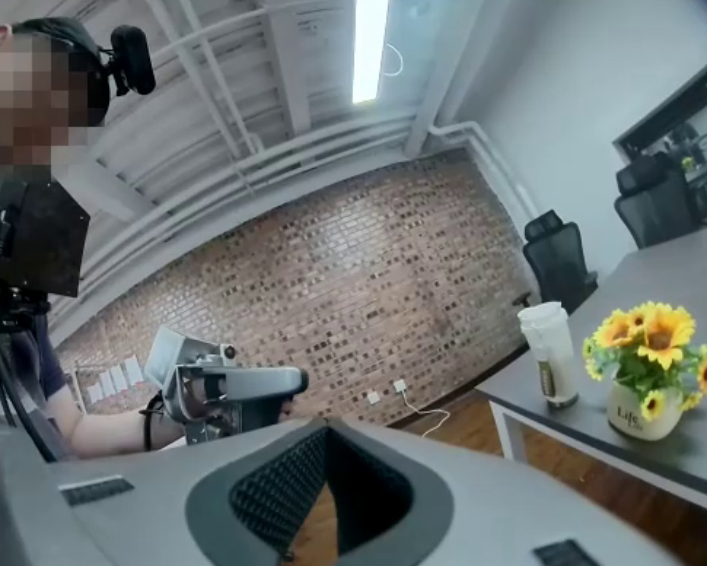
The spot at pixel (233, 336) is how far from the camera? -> approx. 1.73 m
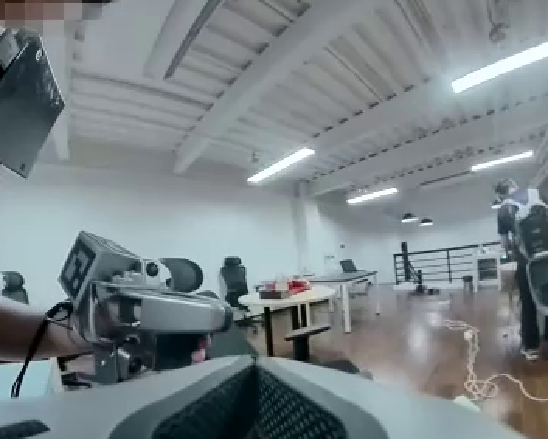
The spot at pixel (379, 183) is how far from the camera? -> approx. 5.17 m
